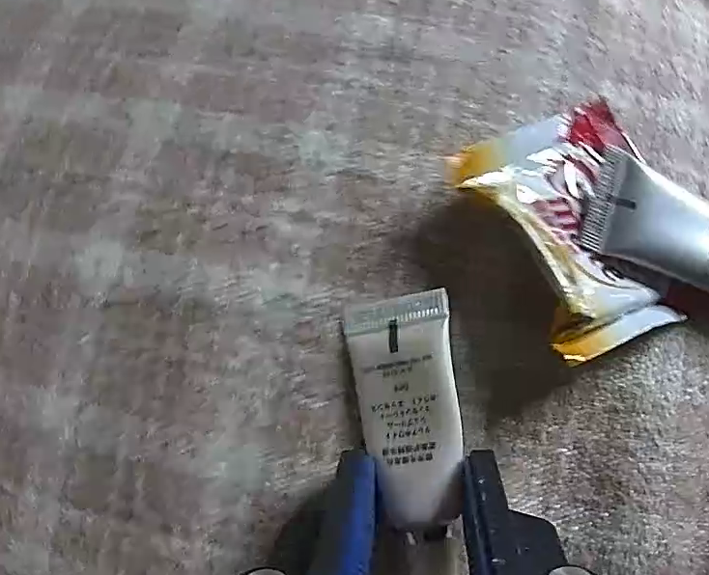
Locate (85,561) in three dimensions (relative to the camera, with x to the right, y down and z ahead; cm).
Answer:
(-6.2, 6.0, 11.3)

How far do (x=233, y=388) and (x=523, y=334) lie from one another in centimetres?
6.3

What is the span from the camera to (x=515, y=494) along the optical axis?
0.115 meters

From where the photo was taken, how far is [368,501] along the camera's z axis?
3.97 inches

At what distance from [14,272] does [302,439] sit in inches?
3.17

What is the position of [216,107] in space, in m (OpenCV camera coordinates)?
(-0.034, -0.043, 0.136)

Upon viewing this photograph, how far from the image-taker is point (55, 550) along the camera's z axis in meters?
0.113

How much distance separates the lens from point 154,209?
13.1 centimetres

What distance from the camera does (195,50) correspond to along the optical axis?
140 millimetres

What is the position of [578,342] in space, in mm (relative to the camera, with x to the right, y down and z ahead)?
(44, 11, 111)

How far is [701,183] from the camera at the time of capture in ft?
0.437

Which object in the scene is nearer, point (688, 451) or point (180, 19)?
point (688, 451)

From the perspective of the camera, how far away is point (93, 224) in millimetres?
130

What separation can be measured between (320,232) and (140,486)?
0.222 feet

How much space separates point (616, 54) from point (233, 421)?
0.134 meters

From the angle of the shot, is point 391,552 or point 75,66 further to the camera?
point 75,66

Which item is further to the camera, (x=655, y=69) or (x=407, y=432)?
(x=655, y=69)

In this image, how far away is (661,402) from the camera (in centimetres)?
11.9

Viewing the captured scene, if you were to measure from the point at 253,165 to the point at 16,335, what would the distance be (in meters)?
0.069

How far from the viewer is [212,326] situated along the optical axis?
0.409 feet

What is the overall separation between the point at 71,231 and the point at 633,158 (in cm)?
13.1
